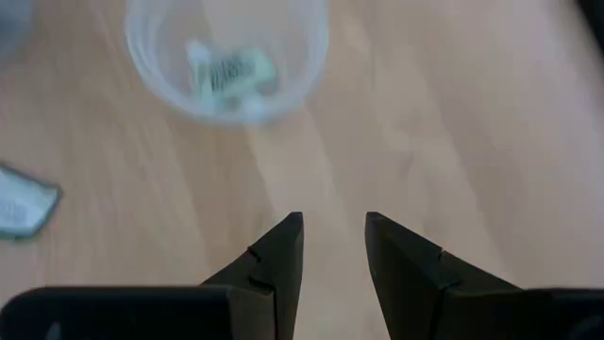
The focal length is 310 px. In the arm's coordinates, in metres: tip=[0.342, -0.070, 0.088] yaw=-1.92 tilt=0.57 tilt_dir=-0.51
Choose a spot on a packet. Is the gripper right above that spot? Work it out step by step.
Packet: at (231, 71)
Spot straight below the gripper: (304, 228)
Gap right in the image ≈ -0.052 m
Gap up in the image ≈ 0.105 m
Image right, in the arm's axes = (cos(yaw), sin(yaw)) = (cos(-1.92), sin(-1.92)) = (-0.342, -0.940)
Image up, in the arm's axes = (-sin(yaw), cos(yaw)) = (0.940, -0.342)
Move = gap right · image right + gap up · image up = -0.052 · (-0.342, -0.940) + 0.105 · (0.940, -0.342) = (0.116, 0.013) m
New position = tip + move = (0.342, -0.070) + (0.116, 0.013) = (0.458, -0.057) m
Distance to move = √(0.116² + 0.013²) = 0.117 m
Lined up (within 0.02 m)? 0.117 ≥ 0.02, so no
